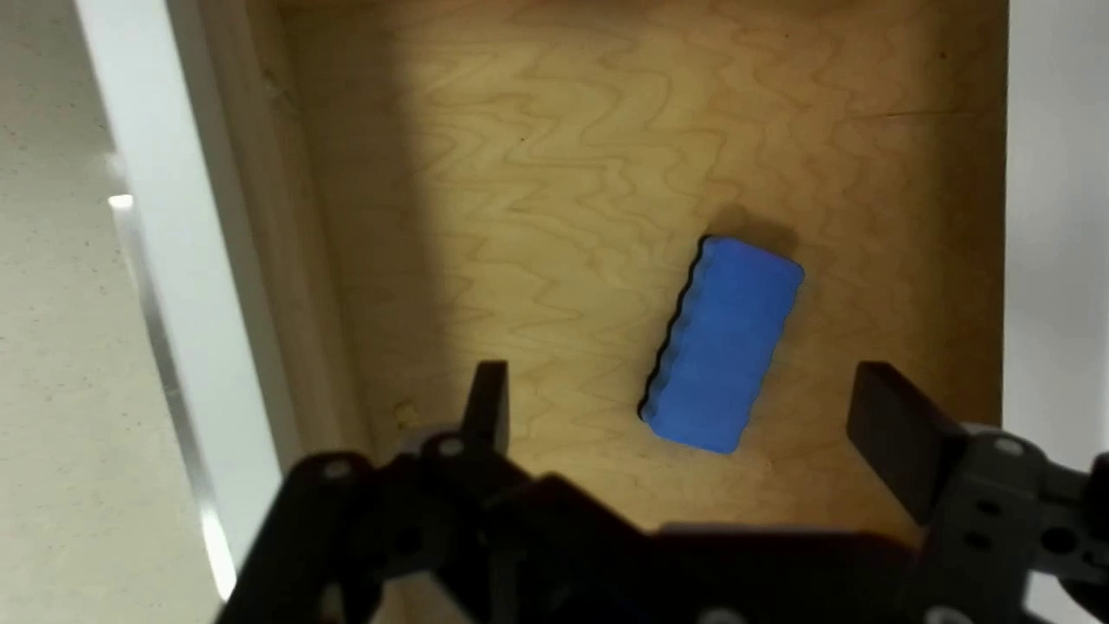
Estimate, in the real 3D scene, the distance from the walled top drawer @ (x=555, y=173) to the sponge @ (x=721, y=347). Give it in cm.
12
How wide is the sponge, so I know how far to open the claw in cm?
6
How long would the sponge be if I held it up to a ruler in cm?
11
